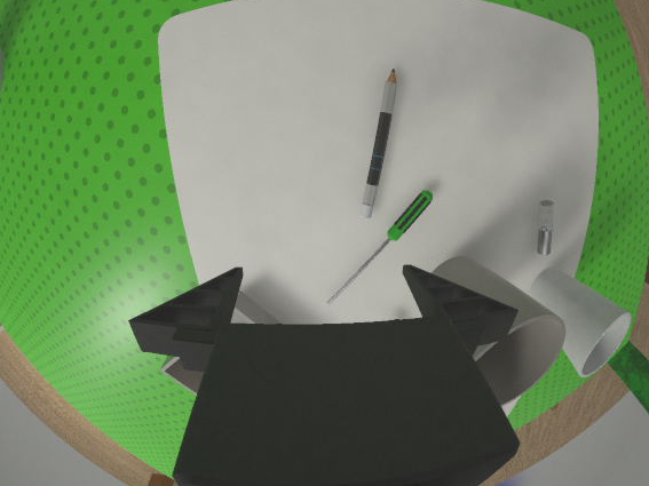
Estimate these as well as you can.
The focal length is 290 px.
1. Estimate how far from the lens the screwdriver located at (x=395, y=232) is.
20 centimetres
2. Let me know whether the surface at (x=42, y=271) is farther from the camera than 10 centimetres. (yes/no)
yes
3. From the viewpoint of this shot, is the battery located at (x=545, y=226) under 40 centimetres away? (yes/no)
yes
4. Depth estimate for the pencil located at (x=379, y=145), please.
18 centimetres
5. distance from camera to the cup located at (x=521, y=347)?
18 centimetres
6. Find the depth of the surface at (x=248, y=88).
17 centimetres
